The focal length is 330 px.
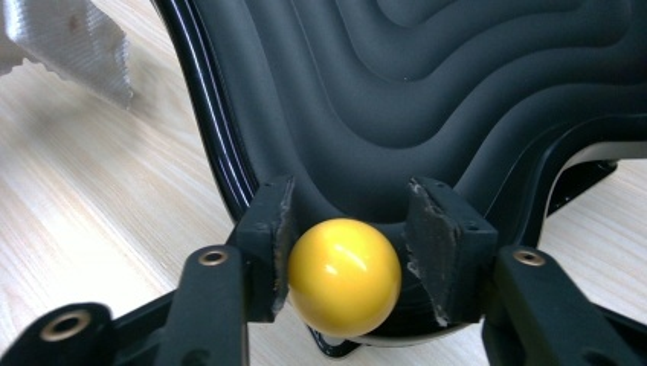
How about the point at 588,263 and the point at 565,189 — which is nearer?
the point at 588,263

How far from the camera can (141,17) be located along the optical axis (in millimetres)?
385

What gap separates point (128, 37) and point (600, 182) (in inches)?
18.73

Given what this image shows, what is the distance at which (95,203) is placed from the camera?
0.842 ft

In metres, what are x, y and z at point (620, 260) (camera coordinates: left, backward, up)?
(-0.206, -0.228, -0.054)

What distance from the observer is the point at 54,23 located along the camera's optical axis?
0.211m

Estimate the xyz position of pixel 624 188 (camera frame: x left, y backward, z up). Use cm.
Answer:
(-23.7, -25.8, -0.4)

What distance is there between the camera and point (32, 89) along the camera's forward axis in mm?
324

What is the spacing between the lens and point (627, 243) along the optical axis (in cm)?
23.4

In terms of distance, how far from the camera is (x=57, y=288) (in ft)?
0.731

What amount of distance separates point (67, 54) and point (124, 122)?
8.9cm

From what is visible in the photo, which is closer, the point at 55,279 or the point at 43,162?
the point at 55,279

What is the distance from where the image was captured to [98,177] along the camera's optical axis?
0.269 metres

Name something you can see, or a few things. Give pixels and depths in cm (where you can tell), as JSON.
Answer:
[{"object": "yellow ball", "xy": [344, 276], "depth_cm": 8.2}, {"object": "black tray", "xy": [428, 98]}]

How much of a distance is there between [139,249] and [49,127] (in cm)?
16.4

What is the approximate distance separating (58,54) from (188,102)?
0.357 feet

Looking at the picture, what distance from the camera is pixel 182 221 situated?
0.813 ft

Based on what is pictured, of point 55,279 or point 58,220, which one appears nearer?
point 55,279
